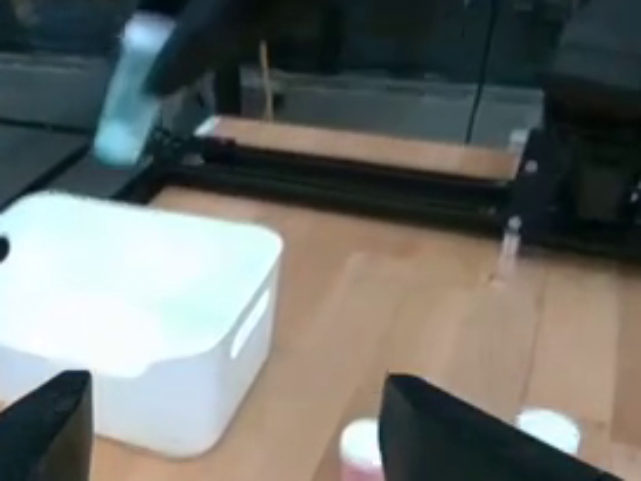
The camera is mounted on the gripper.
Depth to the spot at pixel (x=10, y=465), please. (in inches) 2.8 inches
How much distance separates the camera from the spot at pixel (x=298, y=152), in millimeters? 766 millimeters
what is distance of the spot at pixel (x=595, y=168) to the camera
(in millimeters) 611 millimeters
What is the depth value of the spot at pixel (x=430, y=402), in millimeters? 96 millimeters
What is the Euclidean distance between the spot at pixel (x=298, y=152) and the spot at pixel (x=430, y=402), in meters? 0.679 meters
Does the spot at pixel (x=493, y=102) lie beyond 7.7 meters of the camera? no
